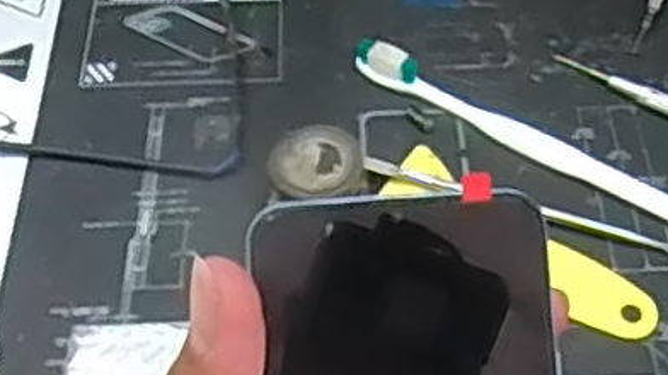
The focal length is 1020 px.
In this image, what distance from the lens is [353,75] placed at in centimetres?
48.7

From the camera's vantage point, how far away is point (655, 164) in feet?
1.477

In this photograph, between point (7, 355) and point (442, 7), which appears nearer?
point (7, 355)

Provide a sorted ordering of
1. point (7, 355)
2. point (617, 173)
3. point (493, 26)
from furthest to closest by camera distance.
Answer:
point (493, 26) → point (617, 173) → point (7, 355)

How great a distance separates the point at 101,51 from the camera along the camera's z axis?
0.504m

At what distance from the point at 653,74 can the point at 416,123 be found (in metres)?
0.121

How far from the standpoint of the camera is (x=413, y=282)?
1.630ft

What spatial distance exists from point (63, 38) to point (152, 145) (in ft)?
0.286

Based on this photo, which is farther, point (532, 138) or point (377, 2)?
point (377, 2)

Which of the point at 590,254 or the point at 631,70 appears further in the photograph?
the point at 631,70

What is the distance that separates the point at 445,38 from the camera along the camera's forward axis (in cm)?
50.6

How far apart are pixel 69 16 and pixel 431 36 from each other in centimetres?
18.1

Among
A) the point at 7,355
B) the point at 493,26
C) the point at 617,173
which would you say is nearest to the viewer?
the point at 7,355

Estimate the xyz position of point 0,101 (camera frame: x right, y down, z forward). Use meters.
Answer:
(-0.152, -0.040, 0.483)

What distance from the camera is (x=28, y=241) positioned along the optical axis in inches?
17.11

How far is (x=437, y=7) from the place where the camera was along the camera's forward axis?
52.0 centimetres

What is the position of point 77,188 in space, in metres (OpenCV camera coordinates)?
(-0.110, 0.000, 0.450)

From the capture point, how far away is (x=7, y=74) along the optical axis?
1.624ft

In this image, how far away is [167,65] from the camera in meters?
0.498

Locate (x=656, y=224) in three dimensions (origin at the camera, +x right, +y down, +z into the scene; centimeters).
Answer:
(13.7, 1.6, 42.8)

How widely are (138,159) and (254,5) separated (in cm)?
10.9

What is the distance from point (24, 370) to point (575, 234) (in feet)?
0.736

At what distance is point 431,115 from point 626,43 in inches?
4.33
